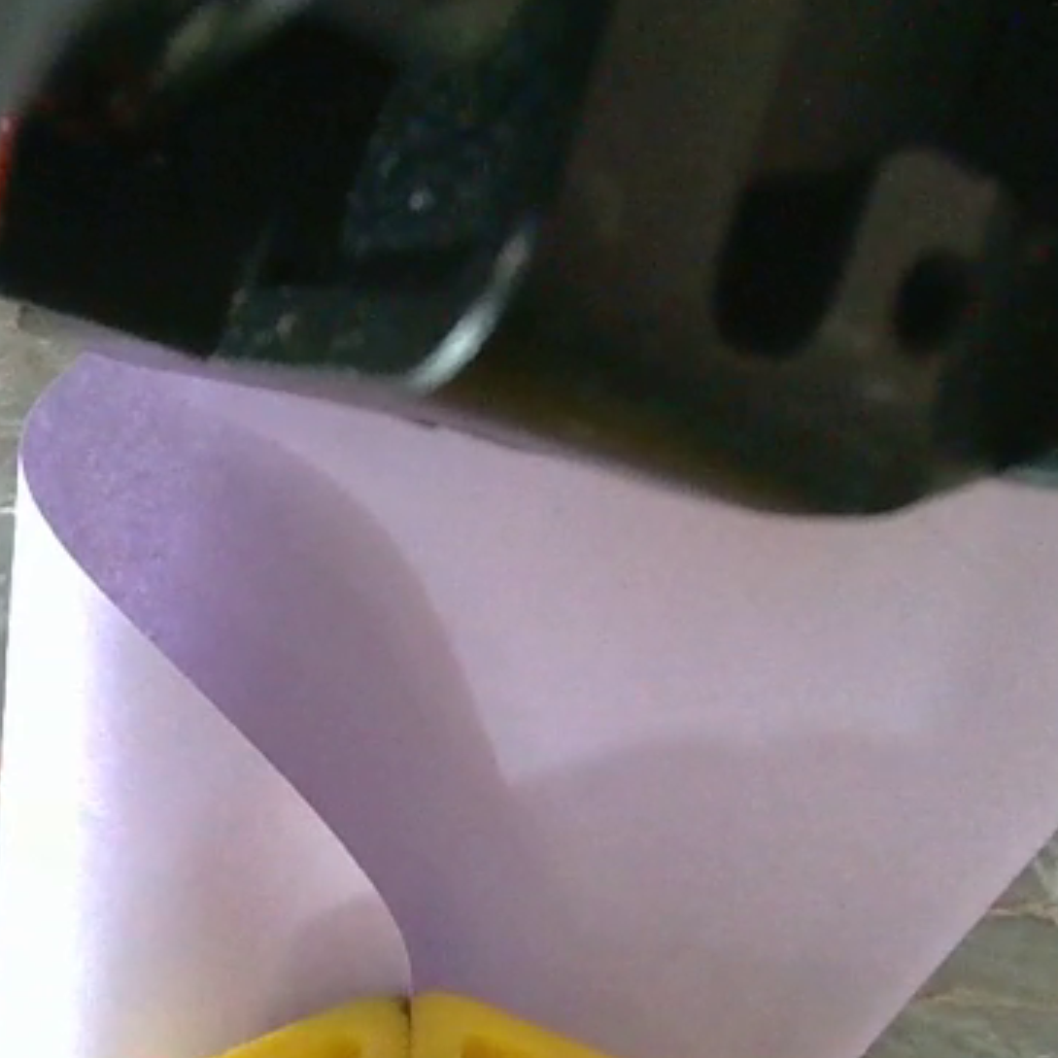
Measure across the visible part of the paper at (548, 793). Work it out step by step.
True span ≈ 9.1 cm
Edges: (3, 754), (1052, 829)
Apparent span = √((1052 - 3)² + (829 - 754)²) = 1052 px
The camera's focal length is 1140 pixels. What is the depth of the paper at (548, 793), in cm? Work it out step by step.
Depth = focal length · true span / apparent span = 1140 · 9.1 / 1052 = 9.9 cm
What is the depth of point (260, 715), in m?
0.099
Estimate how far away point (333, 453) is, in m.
0.103
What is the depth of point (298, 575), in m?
0.101
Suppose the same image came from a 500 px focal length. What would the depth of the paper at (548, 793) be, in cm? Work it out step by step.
Depth = focal length · true span / apparent span = 500 · 9.1 / 1052 = 4.3 cm
